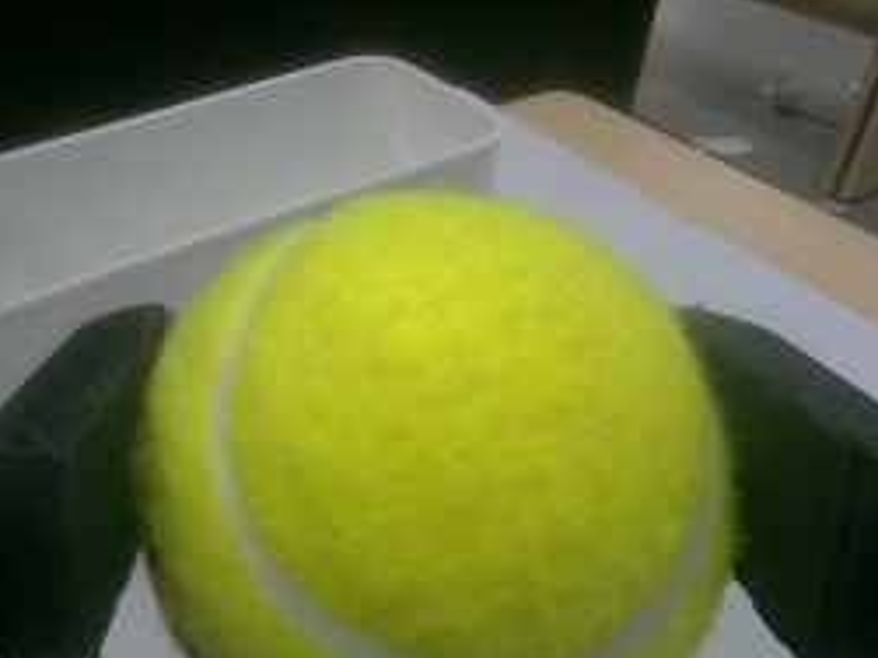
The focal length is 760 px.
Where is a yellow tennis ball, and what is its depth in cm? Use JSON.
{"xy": [432, 453], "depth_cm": 6.6}
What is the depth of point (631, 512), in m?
0.07
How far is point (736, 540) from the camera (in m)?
0.08
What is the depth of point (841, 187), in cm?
160.3
